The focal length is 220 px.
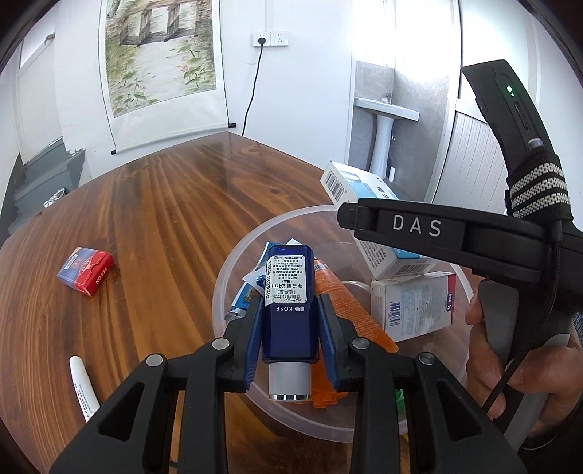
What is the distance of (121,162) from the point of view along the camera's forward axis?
1013mm

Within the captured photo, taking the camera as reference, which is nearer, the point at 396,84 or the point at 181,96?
the point at 181,96

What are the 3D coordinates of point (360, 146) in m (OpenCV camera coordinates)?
(0.726, -0.971, 2.004)

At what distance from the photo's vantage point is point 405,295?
0.461 feet

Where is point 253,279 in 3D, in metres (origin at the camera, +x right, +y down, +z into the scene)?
(-0.024, 0.025, 0.150)

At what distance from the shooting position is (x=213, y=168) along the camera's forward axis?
0.417 m

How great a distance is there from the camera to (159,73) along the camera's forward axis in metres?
0.750

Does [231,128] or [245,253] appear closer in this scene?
[245,253]

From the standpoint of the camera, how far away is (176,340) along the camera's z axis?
160mm

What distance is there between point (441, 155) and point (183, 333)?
5.744 ft

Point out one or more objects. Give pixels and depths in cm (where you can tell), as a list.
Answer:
- wooden table (164,204): 32.2 cm
- dark blue KOSE bottle (289,291): 11.3 cm
- vitamin box (346,182): 16.6 cm
- clear plastic bowl (233,263)
- orange tube (342,298): 15.3 cm
- white box (411,302): 14.0 cm

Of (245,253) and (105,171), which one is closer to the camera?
(245,253)

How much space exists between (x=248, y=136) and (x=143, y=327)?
1.118m

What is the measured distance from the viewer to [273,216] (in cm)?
28.8

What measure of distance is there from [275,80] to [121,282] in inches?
43.42

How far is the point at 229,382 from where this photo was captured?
65mm

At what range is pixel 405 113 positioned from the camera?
1.467m

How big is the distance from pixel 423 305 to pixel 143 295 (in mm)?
255
